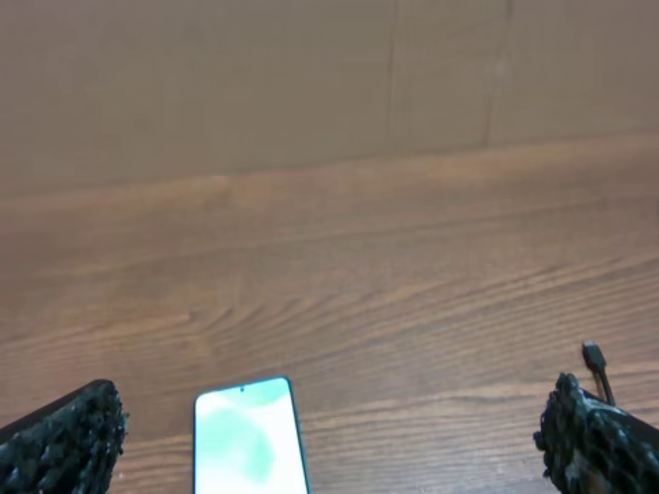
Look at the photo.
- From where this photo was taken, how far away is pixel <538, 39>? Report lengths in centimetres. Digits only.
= 56.2
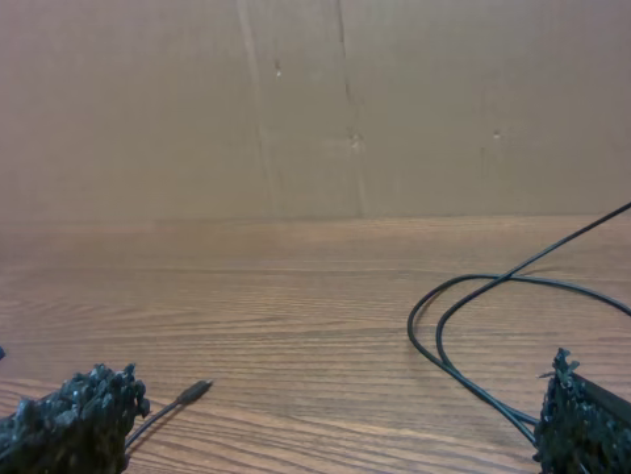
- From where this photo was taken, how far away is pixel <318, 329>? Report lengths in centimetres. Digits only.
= 42.2
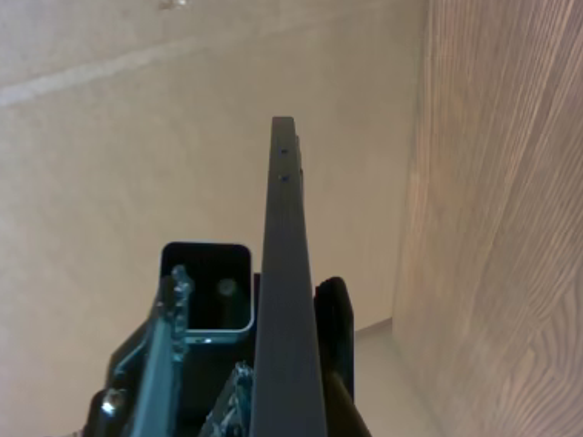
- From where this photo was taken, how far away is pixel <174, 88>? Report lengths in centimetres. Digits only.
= 45.0
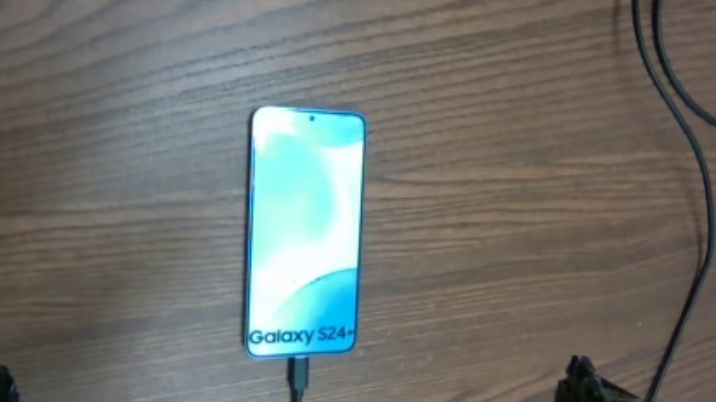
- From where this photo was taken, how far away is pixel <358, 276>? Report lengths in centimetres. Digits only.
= 37.5
